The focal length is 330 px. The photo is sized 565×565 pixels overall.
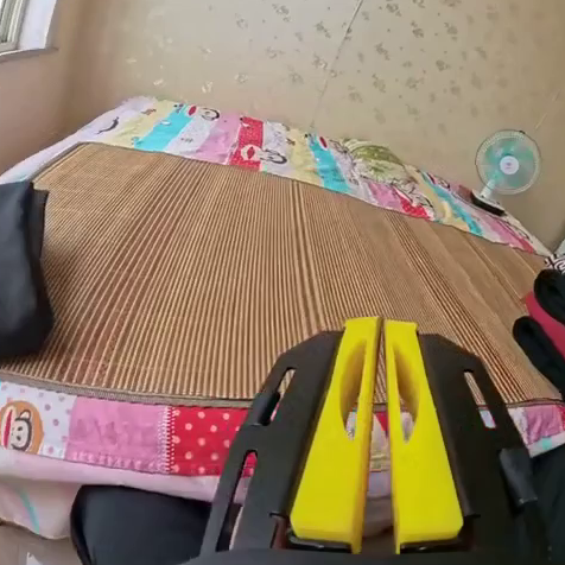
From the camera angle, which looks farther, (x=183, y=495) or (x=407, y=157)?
(x=407, y=157)

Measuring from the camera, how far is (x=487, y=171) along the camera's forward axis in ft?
6.682

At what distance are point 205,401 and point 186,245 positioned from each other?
480mm

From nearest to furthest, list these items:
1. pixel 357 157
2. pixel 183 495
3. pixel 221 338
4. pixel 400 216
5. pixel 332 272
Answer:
pixel 183 495 → pixel 221 338 → pixel 332 272 → pixel 400 216 → pixel 357 157

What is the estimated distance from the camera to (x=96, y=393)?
1.673 feet

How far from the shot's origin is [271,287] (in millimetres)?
817

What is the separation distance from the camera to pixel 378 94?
2.058m

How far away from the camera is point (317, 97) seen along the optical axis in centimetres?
210.4

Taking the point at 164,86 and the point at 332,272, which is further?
the point at 164,86

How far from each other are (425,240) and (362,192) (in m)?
0.423

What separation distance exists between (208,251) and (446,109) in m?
2.107

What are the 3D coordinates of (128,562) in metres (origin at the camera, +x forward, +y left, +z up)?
(0.335, 0.237, -0.344)

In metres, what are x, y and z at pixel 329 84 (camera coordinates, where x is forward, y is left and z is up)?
(2.049, -0.228, 1.313)

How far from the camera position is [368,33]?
1.832 m

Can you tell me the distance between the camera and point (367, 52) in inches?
75.01

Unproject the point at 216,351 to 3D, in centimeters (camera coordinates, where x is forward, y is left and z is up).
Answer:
(62.6, 12.6, -12.5)

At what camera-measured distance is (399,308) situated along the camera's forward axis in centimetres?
86.0

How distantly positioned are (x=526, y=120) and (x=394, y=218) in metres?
1.789

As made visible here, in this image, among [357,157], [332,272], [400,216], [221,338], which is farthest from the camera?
[357,157]

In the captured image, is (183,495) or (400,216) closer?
(183,495)

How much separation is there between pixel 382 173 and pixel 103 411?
1826 millimetres

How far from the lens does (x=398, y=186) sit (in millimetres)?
1831

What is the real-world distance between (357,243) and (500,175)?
163.0 centimetres
